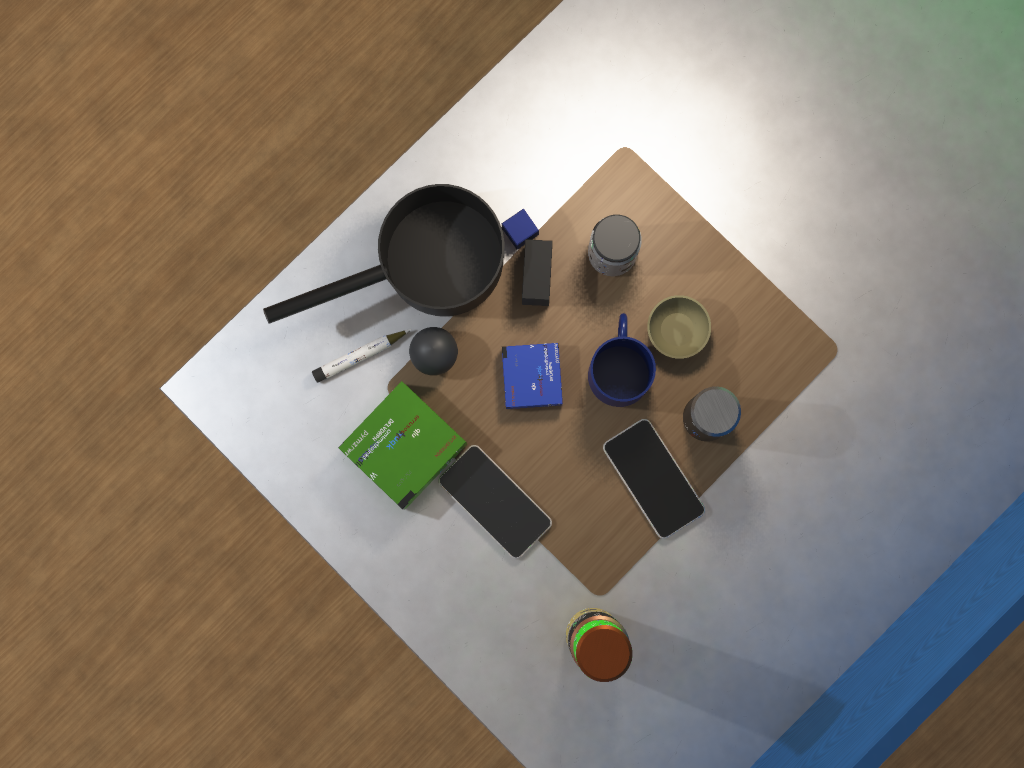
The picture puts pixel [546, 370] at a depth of 2.3m.
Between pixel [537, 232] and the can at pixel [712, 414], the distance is 0.4m.
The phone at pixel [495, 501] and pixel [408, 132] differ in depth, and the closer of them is the phone at pixel [495, 501].
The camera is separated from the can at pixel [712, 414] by 2.2m.
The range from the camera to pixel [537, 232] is 2.3m.
